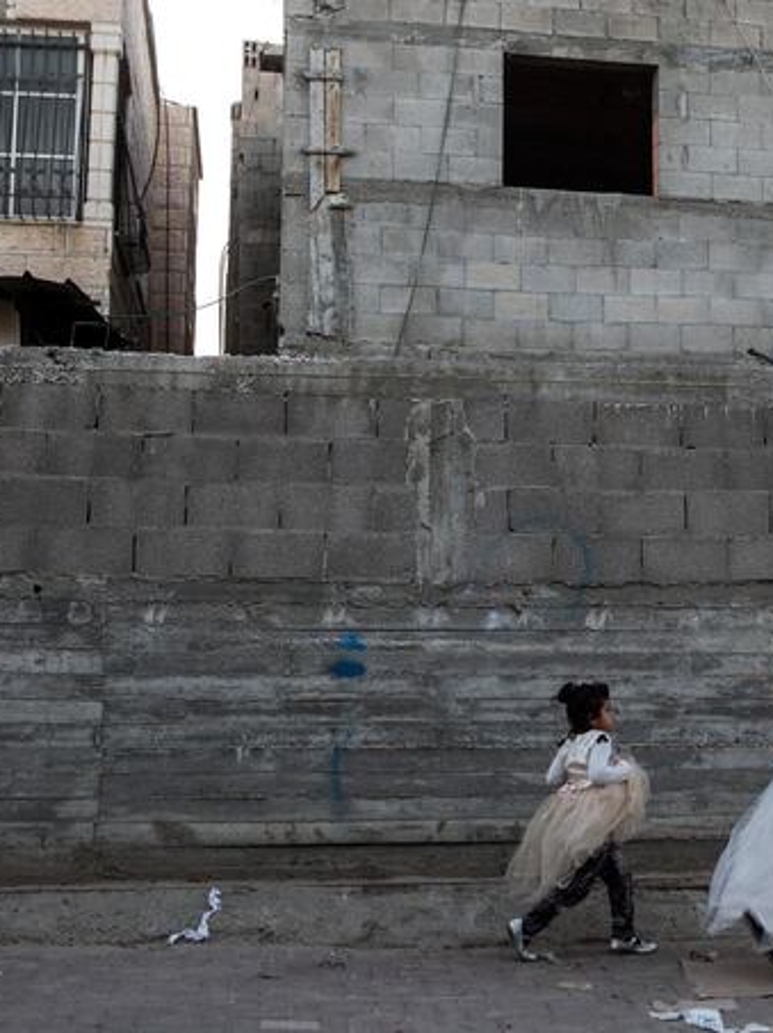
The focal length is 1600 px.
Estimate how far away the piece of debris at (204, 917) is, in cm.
715.0
